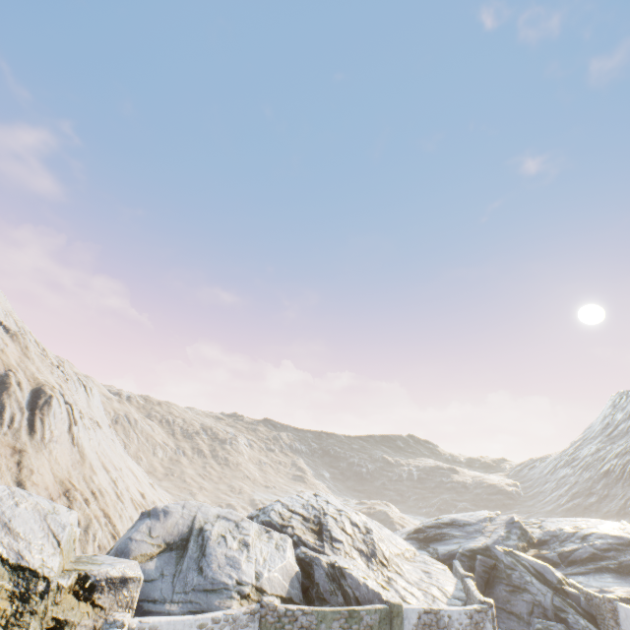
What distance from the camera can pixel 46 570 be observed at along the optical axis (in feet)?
34.6

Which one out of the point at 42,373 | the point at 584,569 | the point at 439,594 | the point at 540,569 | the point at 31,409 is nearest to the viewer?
the point at 439,594

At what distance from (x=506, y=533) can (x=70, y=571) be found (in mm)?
35040

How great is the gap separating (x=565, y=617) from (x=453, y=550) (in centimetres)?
884

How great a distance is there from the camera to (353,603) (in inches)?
653

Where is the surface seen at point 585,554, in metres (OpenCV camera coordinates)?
(24.58, 21.81, 28.66)

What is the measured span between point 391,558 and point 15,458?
105 feet

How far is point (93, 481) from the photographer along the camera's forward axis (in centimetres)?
3119

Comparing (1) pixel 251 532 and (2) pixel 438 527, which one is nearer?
(1) pixel 251 532

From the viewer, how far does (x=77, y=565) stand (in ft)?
40.9

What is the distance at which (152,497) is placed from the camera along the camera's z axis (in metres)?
42.6

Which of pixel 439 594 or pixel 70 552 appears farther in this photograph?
pixel 439 594

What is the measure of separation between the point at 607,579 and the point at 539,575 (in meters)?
7.72

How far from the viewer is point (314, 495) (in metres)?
30.4

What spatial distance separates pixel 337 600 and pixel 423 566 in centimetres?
1296

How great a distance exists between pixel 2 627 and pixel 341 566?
48.9 feet

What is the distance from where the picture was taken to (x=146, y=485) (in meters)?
44.8

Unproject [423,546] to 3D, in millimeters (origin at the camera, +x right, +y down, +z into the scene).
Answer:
(11492, 24493, 33281)

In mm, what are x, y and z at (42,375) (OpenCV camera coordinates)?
(-33833, 7525, 39156)

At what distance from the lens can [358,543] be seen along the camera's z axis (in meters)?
23.5

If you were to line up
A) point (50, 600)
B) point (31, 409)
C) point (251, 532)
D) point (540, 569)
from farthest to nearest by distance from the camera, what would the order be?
point (31, 409) → point (540, 569) → point (251, 532) → point (50, 600)

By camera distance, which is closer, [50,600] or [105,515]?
[50,600]

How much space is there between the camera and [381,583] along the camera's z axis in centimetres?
1897
